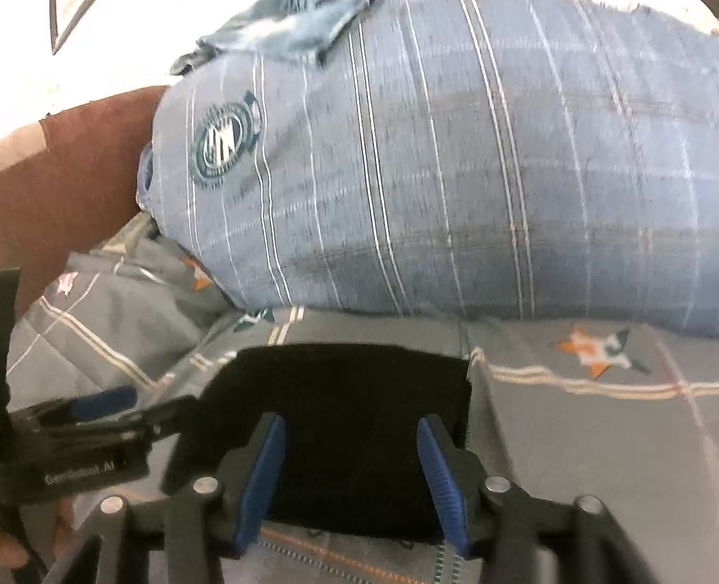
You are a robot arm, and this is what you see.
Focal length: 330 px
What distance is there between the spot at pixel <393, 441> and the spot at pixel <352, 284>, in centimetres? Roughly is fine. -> That's roughly 27 centimetres.
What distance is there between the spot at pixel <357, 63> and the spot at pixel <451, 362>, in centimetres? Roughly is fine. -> That's roughly 38 centimetres.
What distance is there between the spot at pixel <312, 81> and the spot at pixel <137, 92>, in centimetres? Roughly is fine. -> That's roughly 59 centimetres.
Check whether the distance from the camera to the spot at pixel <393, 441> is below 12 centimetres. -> No
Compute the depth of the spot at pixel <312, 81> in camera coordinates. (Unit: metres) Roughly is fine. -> Estimated at 0.38 metres.
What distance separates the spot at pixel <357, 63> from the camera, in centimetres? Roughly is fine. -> About 36 centimetres.
